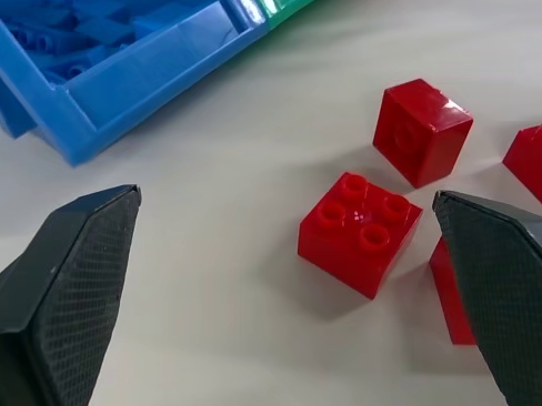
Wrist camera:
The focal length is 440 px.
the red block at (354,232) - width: 3 centimeters
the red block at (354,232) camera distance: 15 centimeters
